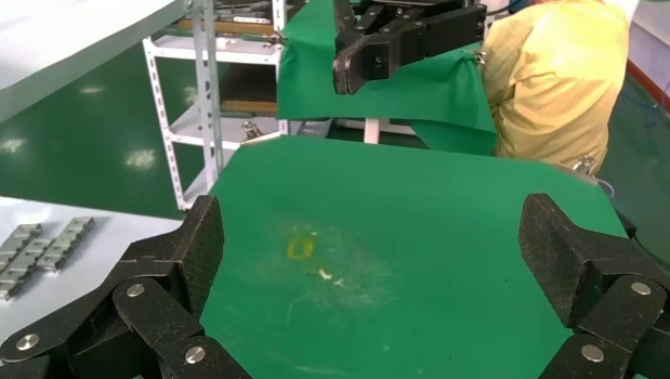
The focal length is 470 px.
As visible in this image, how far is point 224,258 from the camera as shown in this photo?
0.578 m

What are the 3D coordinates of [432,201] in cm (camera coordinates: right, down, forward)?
(14.2, 1.8, 68.7)

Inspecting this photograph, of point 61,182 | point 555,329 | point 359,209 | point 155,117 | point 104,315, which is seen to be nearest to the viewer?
point 104,315

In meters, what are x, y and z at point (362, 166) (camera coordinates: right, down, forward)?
(0.044, -0.038, 0.760)

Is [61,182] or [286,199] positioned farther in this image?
[61,182]

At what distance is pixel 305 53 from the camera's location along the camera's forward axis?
1367 mm

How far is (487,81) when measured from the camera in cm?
147.1

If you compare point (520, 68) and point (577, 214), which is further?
point (520, 68)

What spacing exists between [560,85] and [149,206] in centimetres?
170.5

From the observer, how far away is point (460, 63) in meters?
1.345

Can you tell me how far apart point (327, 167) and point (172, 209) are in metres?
1.526

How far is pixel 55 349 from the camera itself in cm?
9.2

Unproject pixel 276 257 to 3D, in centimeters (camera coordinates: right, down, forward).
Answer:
(-7.2, 8.3, 58.3)

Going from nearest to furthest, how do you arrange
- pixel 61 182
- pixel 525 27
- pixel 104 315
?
pixel 104 315
pixel 525 27
pixel 61 182

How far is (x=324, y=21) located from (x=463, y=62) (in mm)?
452

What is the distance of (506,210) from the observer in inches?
26.72

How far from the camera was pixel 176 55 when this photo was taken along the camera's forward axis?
5.225ft

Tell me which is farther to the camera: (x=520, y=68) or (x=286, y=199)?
(x=520, y=68)

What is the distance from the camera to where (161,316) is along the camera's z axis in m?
0.098

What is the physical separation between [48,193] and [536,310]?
7.344ft

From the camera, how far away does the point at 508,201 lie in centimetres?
69.5

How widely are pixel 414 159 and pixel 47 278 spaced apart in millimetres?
592

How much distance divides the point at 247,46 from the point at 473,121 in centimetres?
80.0
